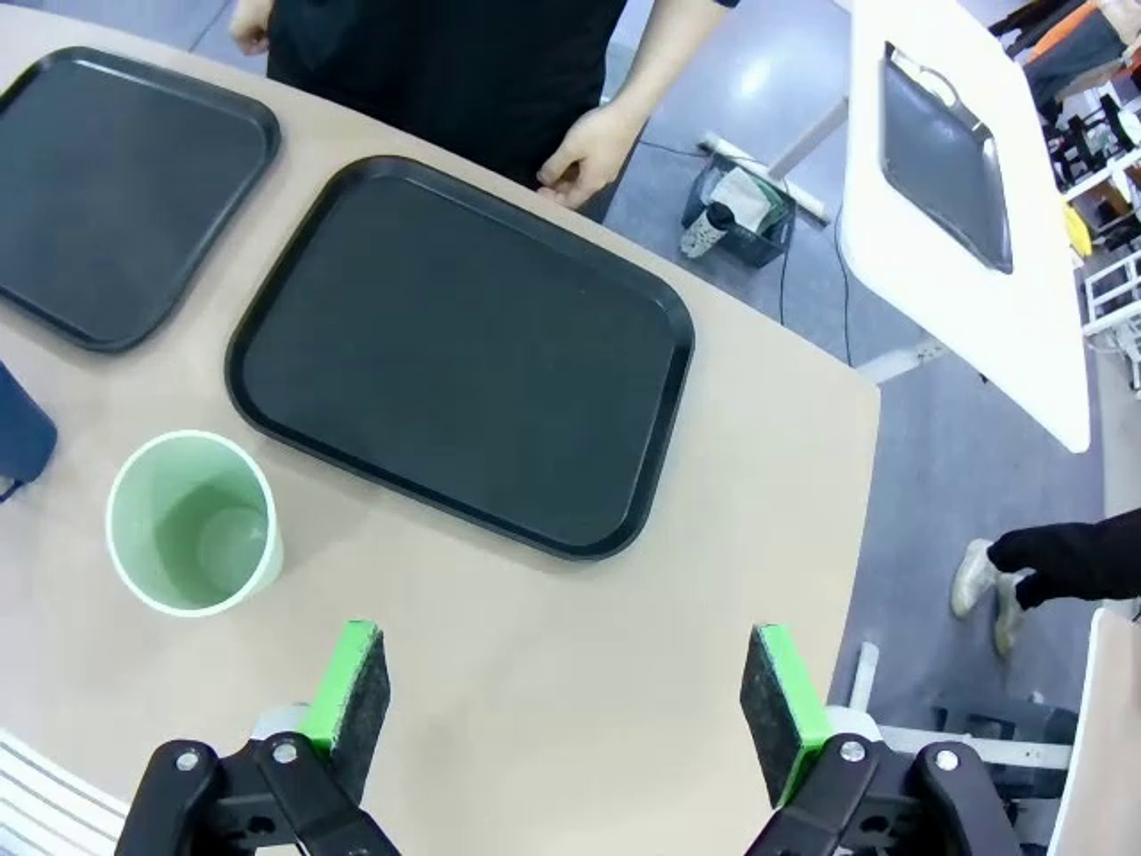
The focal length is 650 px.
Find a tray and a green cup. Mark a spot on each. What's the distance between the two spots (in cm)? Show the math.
Tray: at (437, 343), depth ≈ 49.1 cm
Green cup: at (191, 518), depth ≈ 36.3 cm
Difference across the image ≈ 18.8 cm
Depth difference = 49.1 - 36.3 = 12.8 cm
Distance = √(difference across the image² + depth difference²) = √(18.8² + 12.8²) = 22.7 cm
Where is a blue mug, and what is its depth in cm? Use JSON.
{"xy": [25, 427], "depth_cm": 31.8}
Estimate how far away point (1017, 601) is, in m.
1.767
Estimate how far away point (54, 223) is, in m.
0.397
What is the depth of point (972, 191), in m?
0.817
